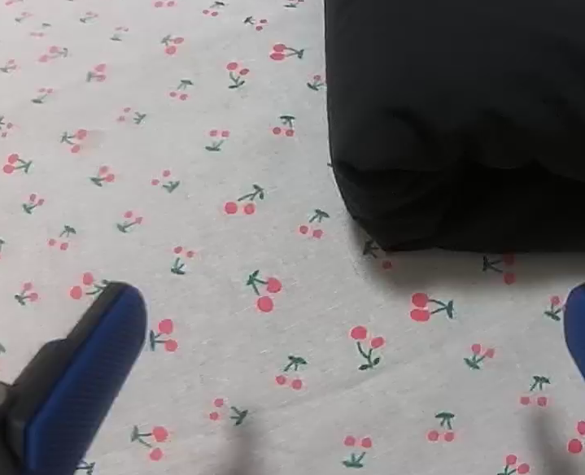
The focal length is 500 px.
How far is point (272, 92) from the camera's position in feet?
0.76

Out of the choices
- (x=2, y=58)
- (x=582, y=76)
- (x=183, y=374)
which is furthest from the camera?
(x=2, y=58)

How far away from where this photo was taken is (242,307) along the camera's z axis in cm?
18.9

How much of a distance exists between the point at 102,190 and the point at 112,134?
0.03m

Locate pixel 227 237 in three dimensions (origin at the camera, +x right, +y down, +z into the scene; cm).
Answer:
(-2.6, 0.0, 20.2)

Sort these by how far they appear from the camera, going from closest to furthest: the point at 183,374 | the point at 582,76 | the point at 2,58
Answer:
the point at 582,76
the point at 183,374
the point at 2,58

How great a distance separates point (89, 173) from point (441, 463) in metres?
0.19

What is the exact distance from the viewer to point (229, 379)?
0.18 m

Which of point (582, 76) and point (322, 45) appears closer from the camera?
point (582, 76)

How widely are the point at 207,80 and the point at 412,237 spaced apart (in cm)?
12.9

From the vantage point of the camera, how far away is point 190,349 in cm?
18.3

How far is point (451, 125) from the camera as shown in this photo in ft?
0.45

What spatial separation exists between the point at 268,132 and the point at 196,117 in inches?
1.42

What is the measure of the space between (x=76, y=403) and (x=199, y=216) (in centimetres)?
12.7

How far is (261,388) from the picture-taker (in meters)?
0.18

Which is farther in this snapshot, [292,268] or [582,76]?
[292,268]

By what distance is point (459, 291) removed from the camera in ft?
0.61

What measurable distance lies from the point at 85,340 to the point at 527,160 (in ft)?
0.43

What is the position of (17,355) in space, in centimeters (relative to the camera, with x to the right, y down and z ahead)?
(-11.4, 5.3, 18.3)

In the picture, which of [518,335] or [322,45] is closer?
[518,335]

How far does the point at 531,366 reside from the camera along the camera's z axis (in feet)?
0.56

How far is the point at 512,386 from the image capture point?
168mm

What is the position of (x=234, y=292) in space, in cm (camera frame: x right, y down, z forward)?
(-2.2, 2.1, 19.2)
